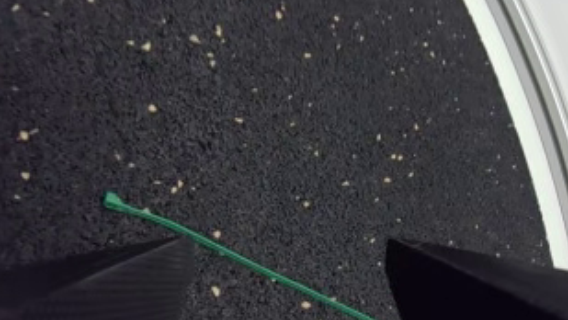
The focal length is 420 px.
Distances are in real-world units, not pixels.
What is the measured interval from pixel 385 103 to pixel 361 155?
52mm

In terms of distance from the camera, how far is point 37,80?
20.4 cm

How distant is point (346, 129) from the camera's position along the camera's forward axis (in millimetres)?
293

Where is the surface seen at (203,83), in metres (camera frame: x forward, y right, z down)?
(0.251, -0.050, -0.047)

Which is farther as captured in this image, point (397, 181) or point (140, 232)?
point (397, 181)

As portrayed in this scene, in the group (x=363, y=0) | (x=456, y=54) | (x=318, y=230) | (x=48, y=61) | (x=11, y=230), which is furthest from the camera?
(x=456, y=54)

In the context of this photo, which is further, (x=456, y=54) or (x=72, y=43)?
(x=456, y=54)

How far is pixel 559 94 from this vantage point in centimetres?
43.5

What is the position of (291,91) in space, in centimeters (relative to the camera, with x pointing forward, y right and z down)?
(27.9, 0.5, -4.6)

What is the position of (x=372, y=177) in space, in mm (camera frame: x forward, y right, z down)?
(295, 63, 13)

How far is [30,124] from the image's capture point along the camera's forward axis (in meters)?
0.198

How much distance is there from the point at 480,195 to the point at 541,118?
191 millimetres

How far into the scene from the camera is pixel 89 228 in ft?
0.666

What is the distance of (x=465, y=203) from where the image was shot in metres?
0.337

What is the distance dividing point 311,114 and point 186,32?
0.328 feet

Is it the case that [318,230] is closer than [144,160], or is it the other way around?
[144,160]

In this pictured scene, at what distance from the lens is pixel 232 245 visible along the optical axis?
238 millimetres

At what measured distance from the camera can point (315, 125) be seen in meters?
0.282

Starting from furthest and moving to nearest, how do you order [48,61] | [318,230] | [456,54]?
[456,54] > [318,230] > [48,61]

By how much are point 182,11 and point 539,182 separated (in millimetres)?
426

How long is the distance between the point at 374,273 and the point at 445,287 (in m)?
0.213

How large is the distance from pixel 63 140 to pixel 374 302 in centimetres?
22.2

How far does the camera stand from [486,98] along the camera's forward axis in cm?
38.7
